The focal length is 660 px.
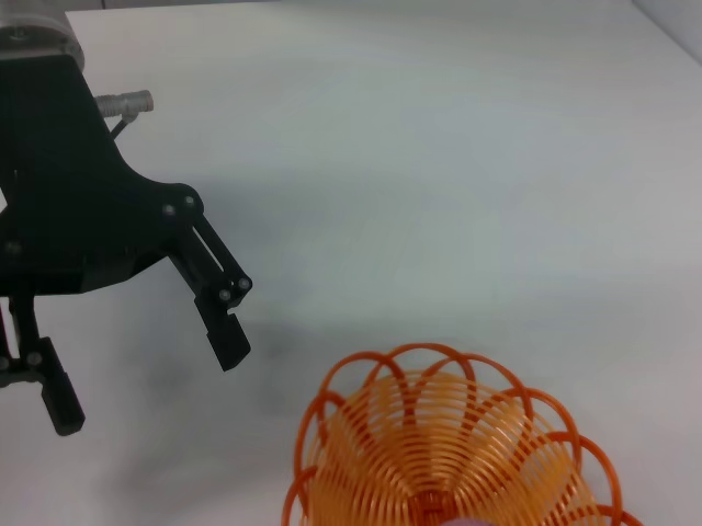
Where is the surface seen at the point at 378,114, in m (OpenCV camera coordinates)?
(0.016, -0.115, 0.508)

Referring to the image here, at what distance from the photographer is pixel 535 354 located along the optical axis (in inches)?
13.50

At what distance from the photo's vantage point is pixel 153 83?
53.1cm

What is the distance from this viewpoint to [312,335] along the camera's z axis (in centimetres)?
34.8

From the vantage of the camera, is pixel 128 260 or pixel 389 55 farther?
pixel 389 55

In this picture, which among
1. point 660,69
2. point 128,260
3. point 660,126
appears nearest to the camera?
point 128,260

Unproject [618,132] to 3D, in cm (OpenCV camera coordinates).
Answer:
(19.2, -9.9, 49.6)

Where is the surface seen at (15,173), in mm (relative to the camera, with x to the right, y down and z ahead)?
(-119, -32, 234)

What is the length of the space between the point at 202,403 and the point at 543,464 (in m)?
0.16

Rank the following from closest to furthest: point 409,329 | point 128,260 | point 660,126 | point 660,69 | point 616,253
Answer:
point 128,260, point 409,329, point 616,253, point 660,126, point 660,69

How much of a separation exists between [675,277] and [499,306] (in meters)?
0.11

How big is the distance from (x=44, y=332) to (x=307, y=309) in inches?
5.35

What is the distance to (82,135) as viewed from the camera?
24.9 centimetres

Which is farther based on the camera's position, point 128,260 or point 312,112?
point 312,112

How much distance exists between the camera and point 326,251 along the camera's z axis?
1.298 feet

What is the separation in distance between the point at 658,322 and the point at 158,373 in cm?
26.3

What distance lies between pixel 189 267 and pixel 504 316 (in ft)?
0.59

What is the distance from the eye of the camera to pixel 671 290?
0.38 metres

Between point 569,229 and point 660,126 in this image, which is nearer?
point 569,229

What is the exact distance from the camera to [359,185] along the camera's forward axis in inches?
17.42

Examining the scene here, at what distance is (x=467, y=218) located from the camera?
420mm

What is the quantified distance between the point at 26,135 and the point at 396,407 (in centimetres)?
18.0

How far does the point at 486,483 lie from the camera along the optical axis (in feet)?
0.90
